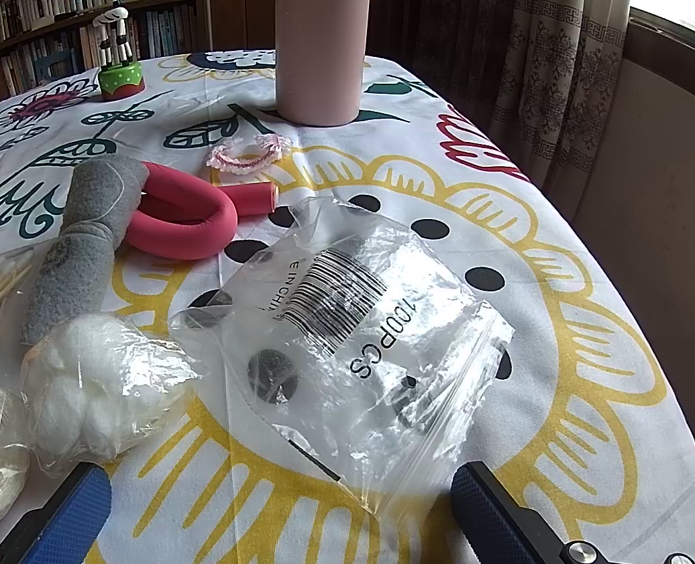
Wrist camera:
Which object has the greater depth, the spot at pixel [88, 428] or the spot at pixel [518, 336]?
the spot at pixel [518, 336]
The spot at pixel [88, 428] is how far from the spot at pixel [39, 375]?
0.020 metres
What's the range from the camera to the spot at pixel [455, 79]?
1.299 metres
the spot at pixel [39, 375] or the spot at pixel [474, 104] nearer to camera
the spot at pixel [39, 375]
